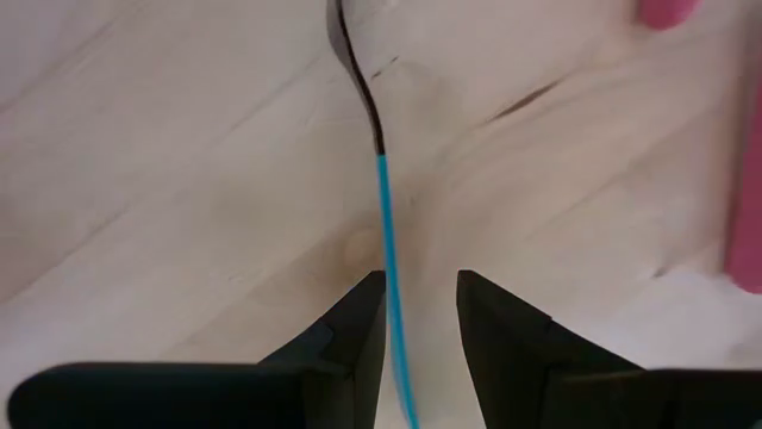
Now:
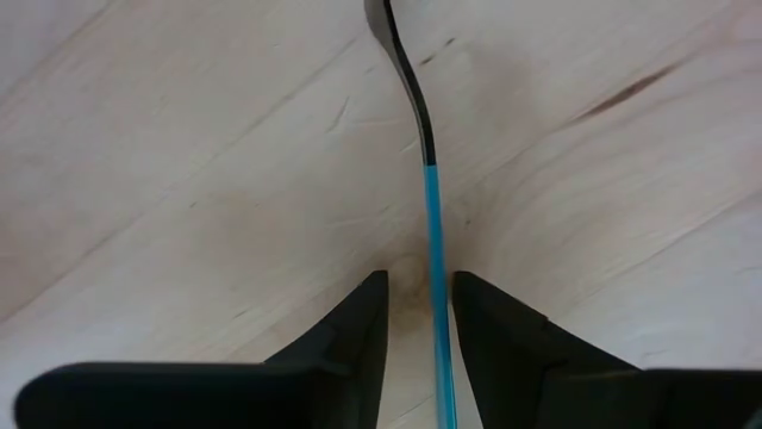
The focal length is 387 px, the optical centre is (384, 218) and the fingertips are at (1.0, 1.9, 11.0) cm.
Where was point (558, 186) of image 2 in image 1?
[480, 170]
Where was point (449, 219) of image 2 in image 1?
[397, 198]
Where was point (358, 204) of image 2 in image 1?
[325, 188]
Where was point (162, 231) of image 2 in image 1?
[157, 215]
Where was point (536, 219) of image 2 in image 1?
[465, 196]
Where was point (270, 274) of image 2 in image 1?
[253, 248]
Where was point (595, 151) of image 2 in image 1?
[506, 144]
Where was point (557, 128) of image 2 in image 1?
[477, 126]
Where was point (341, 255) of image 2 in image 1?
[312, 229]
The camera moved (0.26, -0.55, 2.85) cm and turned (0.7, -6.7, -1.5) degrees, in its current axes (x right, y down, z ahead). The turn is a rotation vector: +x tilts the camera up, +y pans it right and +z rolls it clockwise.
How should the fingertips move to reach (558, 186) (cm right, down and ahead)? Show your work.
In image 1: (480, 170)
Lens distortion: small, but the parallax is too slight for a reliable depth
Estimated depth ≈ 10.8 cm
Right of the camera = (x - centre x) * depth / focal length = (558 - 384) * 10.8 / 387 = 4.9 cm
Down from the camera = (y - centre y) * depth / focal length = (186 - 218) * 10.8 / 387 = -0.9 cm
Offset = (right, down, depth) - fingertips = (4.9, -0.9, 10.8) - (1.0, 1.9, 11.0) = (3.9, -2.8, -0.2) cm
Between the fingers? no
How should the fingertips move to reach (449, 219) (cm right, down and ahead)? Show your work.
In image 1: (397, 198)
Lens distortion: small
Corrected for the turn = (397, 198) rotated by (-0.7, 6.7, 1.5) degrees = (443, 203)
Parallax in y = 203 - 219 = -16 px
Pixels from centre = 203 - 218 = -15 px
Depth = (focal length * move down - pixels from centre * move ahead) / parallax = (387 * (-0.55) - (-15) * 2.85) / (-16) = (-212.85 - (-42.75)) / (-16) = -170.1 / (-16) = 10.6 cm
Right of the camera = (x - centre x) * depth / focal length = (449 - 384) * 10.6 / 387 = 1.8 cm
Down from the camera = (y - centre y) * depth / focal length = (219 - 218) * 10.6 / 387 = 0.0 cm
Offset = (right, down, depth) - fingertips = (1.8, 0.0, 10.6) - (1.0, 1.9, 11.0) = (0.8, -1.9, -0.4) cm
Between the fingers? no
